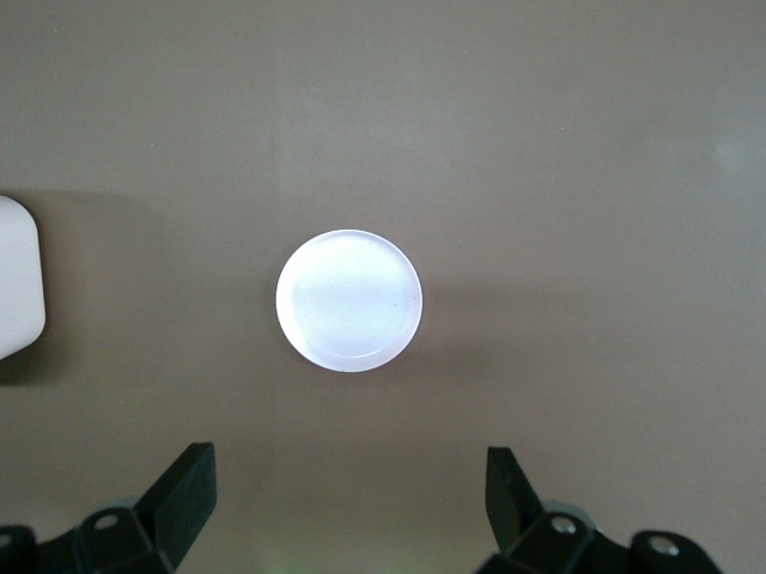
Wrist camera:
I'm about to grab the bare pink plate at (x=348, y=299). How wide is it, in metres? approx. 0.187 m
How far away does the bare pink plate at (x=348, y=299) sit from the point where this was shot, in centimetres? approx. 60.4 cm
